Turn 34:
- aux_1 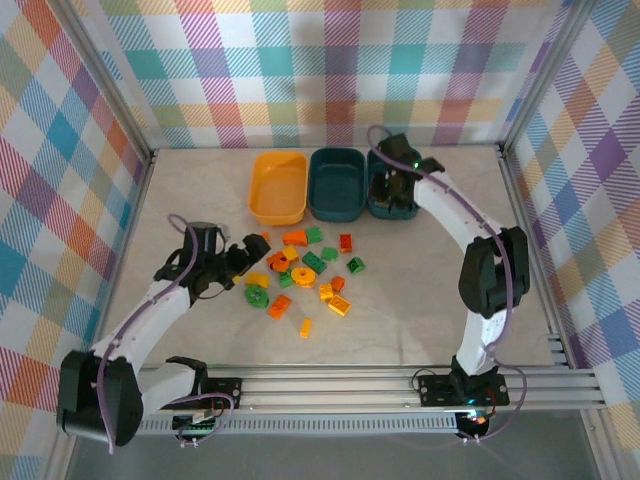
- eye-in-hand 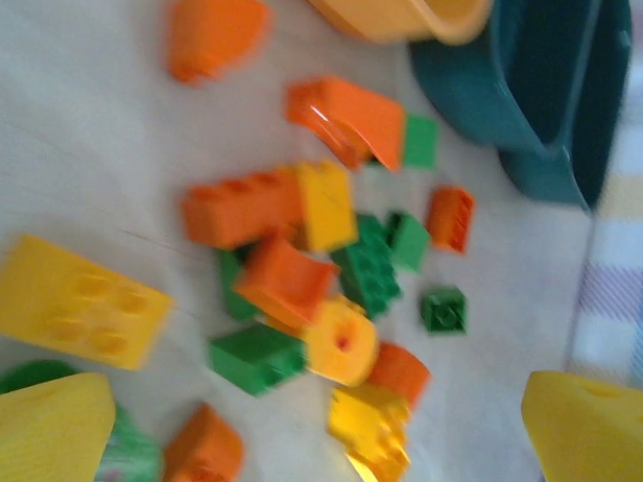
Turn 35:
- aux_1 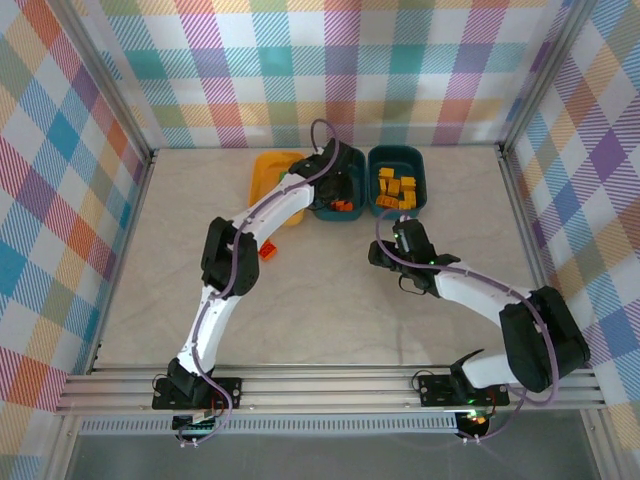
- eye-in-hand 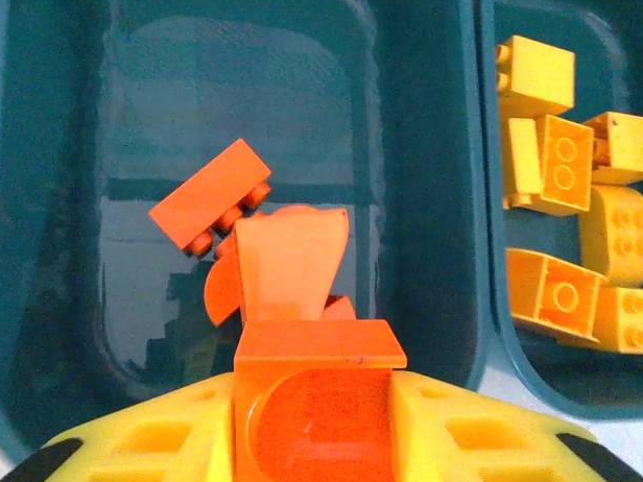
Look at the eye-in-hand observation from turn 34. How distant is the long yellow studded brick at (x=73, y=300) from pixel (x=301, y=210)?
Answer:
About 10 centimeters.
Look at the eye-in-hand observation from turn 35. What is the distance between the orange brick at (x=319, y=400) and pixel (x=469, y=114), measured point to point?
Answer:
13 centimeters
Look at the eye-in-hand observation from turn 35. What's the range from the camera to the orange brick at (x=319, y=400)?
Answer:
8 centimeters.
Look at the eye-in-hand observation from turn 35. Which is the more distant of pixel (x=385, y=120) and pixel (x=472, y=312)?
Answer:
Pixel (x=385, y=120), I'd say.
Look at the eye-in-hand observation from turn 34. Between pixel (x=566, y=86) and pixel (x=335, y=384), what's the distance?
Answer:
Roughly 31 centimeters in a straight line.
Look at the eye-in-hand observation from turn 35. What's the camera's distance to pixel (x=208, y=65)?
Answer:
Pixel (x=208, y=65) sits about 20 centimeters away.
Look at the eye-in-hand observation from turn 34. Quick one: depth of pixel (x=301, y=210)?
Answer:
The depth is 19 centimeters.
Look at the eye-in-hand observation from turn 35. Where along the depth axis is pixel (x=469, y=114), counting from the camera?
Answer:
Somewhere near 16 centimeters.
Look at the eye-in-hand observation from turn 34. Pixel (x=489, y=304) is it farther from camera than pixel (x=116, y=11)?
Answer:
yes
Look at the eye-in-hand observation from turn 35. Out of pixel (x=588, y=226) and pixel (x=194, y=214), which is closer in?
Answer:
Pixel (x=194, y=214), I think.
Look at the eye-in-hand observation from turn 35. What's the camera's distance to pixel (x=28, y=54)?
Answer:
That's 13 centimeters.
